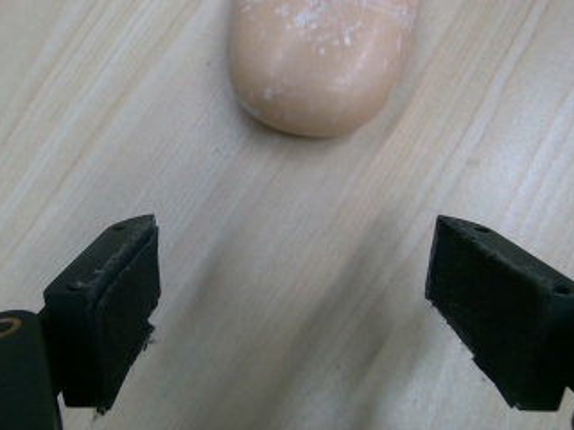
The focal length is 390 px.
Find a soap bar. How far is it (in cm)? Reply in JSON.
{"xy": [316, 49], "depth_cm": 10.9}
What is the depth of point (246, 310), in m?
0.12
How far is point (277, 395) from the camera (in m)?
0.12
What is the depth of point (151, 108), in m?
0.14
